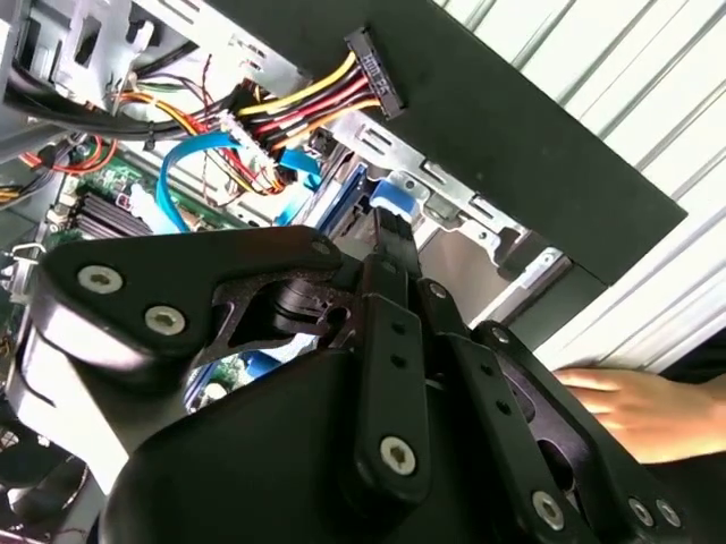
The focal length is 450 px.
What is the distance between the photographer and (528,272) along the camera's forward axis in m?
0.17

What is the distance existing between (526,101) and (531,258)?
0.193 feet

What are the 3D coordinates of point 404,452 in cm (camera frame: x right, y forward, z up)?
(0.6, 6.6, -2.7)

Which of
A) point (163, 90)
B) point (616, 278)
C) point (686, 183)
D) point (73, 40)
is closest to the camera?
point (616, 278)

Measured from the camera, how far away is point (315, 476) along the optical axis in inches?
2.52

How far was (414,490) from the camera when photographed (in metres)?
0.06

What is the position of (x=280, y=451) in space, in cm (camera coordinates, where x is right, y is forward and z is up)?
(-1.2, 6.5, -2.6)

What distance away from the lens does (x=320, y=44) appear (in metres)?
0.13

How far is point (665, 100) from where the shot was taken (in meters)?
0.30

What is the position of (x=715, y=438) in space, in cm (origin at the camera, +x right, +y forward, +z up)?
(30.0, 37.7, -14.3)

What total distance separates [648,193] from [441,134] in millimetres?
73

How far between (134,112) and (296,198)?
14.7cm

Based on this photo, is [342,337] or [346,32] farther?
[346,32]

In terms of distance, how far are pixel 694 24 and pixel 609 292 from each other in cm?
19.7

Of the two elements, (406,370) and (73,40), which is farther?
(73,40)

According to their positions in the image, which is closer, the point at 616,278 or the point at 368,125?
the point at 368,125

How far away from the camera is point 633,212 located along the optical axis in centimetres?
15.3

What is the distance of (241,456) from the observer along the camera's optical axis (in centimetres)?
6.1

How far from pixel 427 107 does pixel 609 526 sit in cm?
11.5

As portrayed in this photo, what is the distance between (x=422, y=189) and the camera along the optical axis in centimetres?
16.7

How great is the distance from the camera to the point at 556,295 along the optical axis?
0.559ft

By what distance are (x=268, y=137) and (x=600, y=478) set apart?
128 millimetres

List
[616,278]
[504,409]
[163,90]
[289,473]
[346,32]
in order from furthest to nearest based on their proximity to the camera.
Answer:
[163,90]
[616,278]
[346,32]
[504,409]
[289,473]
